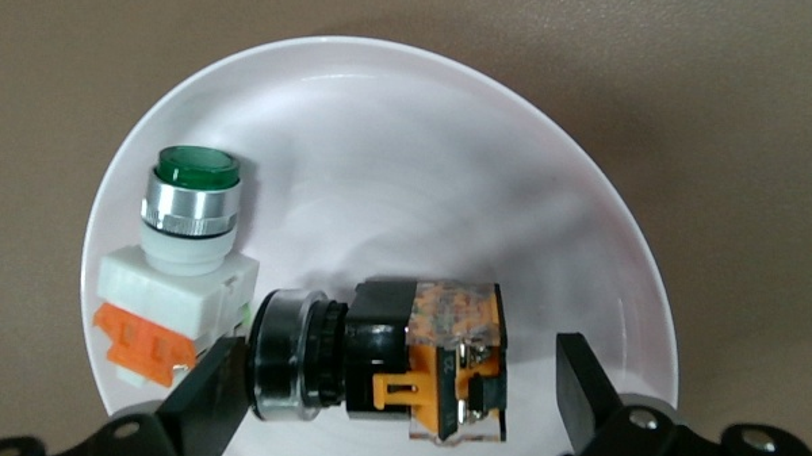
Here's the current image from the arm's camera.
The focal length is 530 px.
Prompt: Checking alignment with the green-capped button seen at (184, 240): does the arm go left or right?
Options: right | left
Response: left

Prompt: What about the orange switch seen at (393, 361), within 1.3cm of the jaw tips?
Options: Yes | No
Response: No

